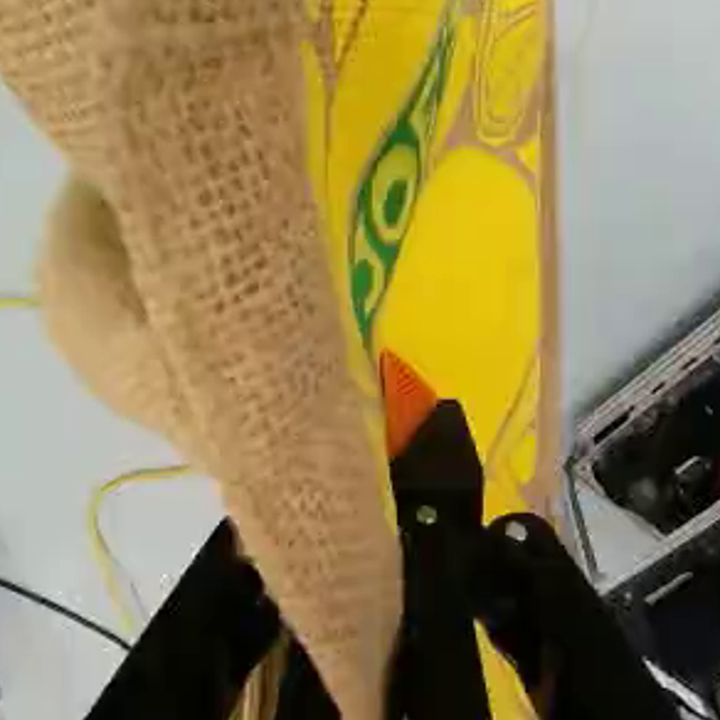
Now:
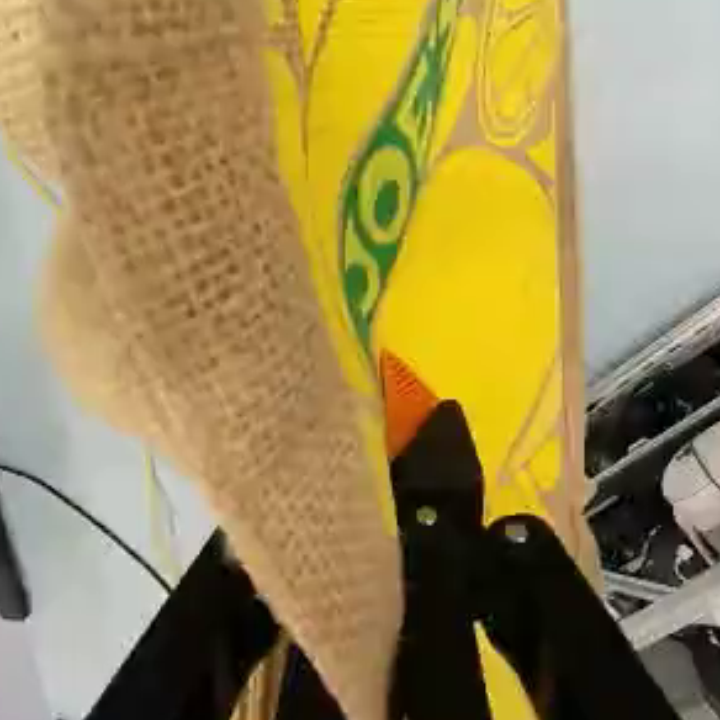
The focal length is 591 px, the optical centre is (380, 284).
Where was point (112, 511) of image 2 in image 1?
[64, 590]
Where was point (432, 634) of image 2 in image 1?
on the gripper
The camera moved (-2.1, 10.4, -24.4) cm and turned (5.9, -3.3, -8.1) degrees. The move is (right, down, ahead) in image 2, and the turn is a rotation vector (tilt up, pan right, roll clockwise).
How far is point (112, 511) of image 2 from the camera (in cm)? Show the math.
Match in image 1: (64, 590)
Lens distortion: small
Without the rotation = (64, 590) rotated by (-5.9, 3.3, 8.1) degrees = (45, 612)
Parallax in y = 612 - 511 = 101 px
Pixels from centre = 612 - 284 = 328 px
Depth = (focal length × move down - pixels from centre × move ahead) / parallax = (591 × 10.4 - 328 × (-24.4)) / 101 = (6146.4 - (-8003.2)) / 101 = 14149.6 / 101 = 140.1 cm
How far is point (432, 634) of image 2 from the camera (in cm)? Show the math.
Match in image 1: it moves with the camera, so can't triangulate
Depth ≈ 10.3 cm
